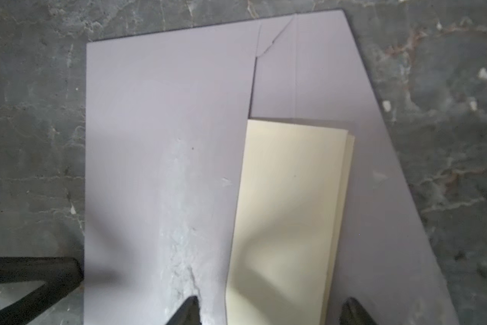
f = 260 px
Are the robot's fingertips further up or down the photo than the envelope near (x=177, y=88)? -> The robot's fingertips are further down in the photo.
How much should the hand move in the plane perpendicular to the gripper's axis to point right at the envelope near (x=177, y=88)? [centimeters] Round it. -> To center the envelope near (x=177, y=88) on the tool axis, the gripper moves 4 cm to the left and 6 cm up.
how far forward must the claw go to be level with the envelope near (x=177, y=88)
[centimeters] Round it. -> Along the gripper's pointing direction, the envelope near (x=177, y=88) lies ahead of the fingertips by 6 cm.
